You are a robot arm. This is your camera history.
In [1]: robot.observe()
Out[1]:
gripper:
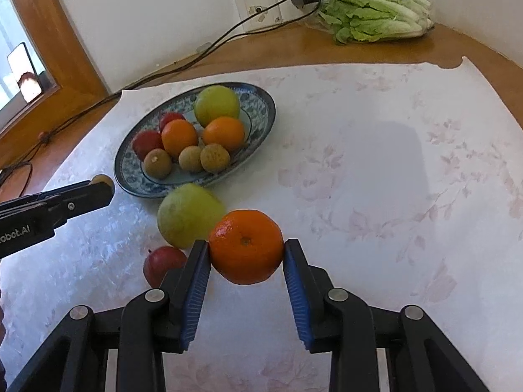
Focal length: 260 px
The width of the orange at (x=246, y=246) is 3.3 centimetres.
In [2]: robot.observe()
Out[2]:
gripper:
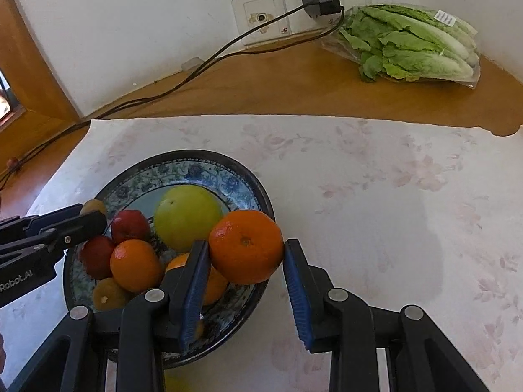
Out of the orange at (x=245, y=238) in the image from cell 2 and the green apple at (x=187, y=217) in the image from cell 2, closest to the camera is the orange.
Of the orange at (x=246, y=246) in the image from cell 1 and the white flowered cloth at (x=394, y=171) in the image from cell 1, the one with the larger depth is the white flowered cloth.
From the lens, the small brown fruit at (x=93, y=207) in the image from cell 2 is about 17.3 centimetres away.
